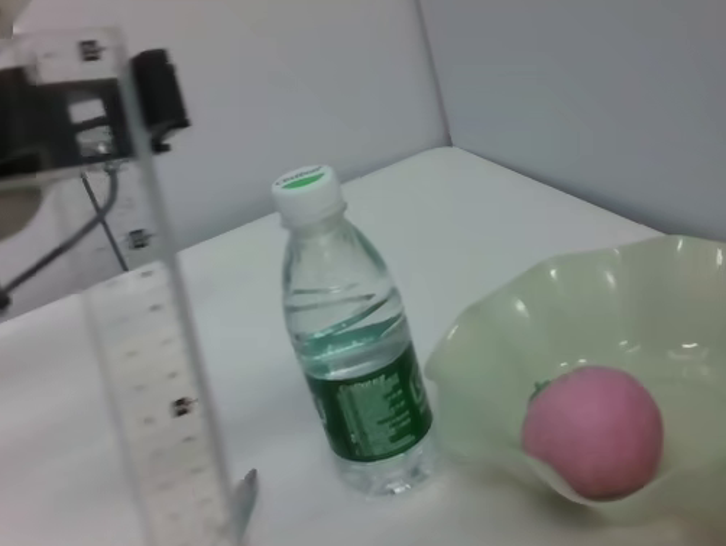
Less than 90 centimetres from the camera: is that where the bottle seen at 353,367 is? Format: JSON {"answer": true}
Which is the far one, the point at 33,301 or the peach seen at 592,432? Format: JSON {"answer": "point at 33,301"}
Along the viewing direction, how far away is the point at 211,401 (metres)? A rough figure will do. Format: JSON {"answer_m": 0.59}
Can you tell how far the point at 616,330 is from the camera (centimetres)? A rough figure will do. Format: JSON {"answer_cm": 51}
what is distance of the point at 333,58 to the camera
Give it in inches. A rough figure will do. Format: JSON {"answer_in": 34}
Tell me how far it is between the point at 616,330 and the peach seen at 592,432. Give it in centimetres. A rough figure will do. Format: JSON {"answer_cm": 13}
